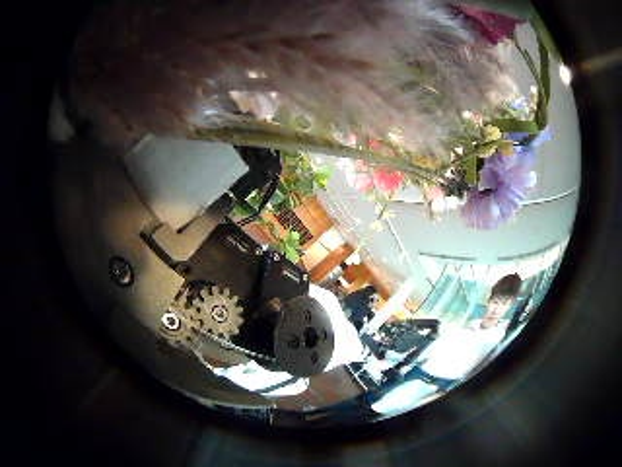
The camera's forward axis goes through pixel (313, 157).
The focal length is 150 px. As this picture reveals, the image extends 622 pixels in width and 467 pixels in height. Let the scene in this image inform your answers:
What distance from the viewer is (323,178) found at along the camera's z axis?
2.028m
